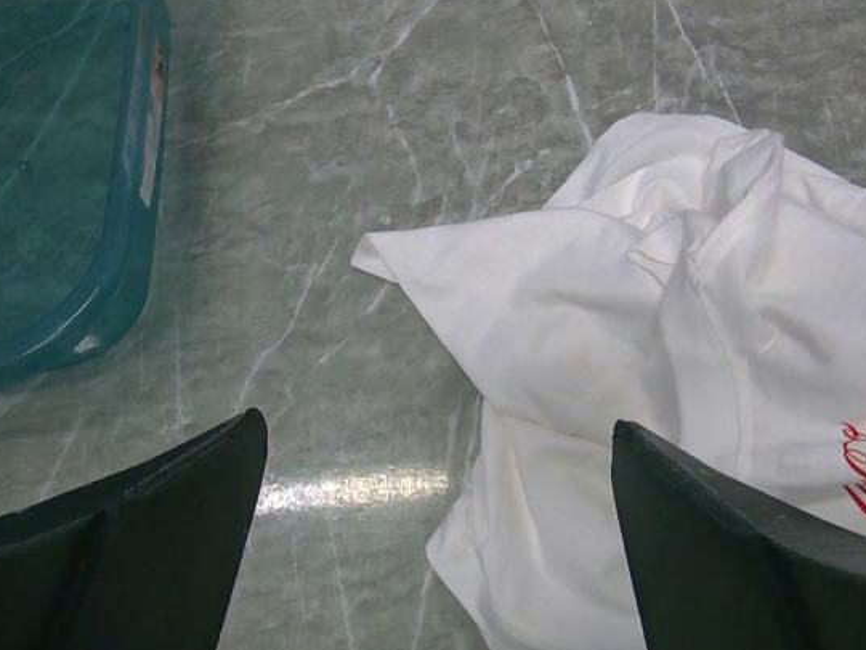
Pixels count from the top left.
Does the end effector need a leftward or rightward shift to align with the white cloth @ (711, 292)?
right

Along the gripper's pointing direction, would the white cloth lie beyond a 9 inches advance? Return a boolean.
false

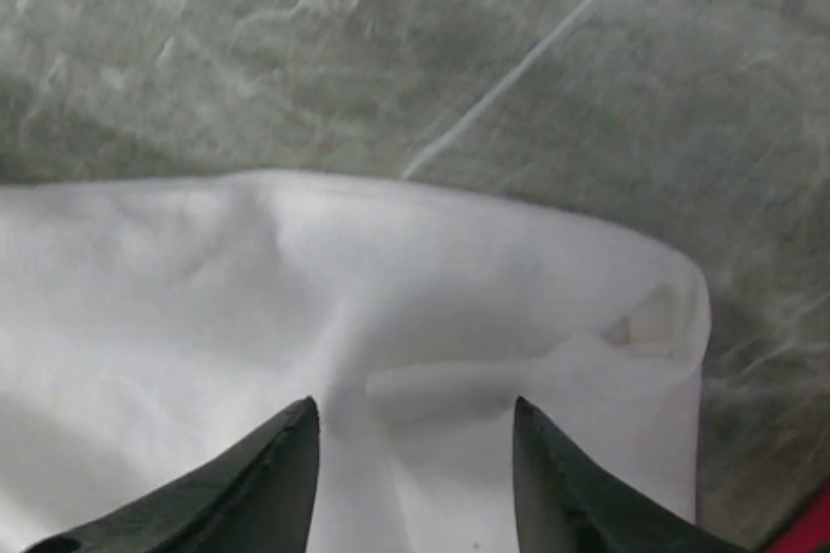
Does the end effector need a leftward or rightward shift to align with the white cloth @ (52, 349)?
left

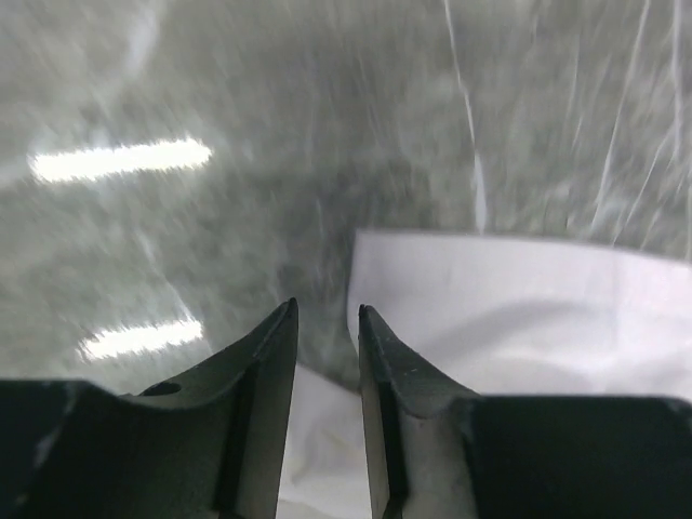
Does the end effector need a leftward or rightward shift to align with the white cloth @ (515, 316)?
right

